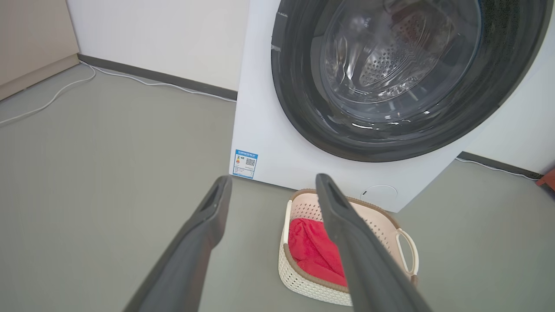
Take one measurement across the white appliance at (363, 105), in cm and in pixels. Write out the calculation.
Physical size ~ 58.1 cm
Opposite edges: (236, 105), (499, 105)
Apparent size = 499 - 236 = 263 px
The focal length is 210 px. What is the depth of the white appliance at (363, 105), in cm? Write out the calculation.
Distance = focal length * physical size / apparent size = 210 * 58.1 / 263 = 46.4 cm
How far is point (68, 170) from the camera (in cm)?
63.6
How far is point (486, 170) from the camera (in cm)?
126.5
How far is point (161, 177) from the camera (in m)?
0.696
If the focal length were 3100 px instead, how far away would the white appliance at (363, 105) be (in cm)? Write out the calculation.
Distance = focal length * physical size / apparent size = 3100 * 58.1 / 263 = 684.8 cm
